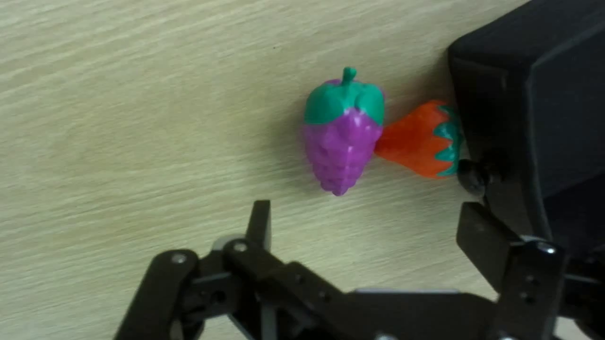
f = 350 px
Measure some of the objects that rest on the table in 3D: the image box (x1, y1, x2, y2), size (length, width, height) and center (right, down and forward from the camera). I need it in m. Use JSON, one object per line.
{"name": "purple toy grapes", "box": [304, 108, 382, 196], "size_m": [0.054, 0.037, 0.045], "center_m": [0.016, -0.015, 0.202]}

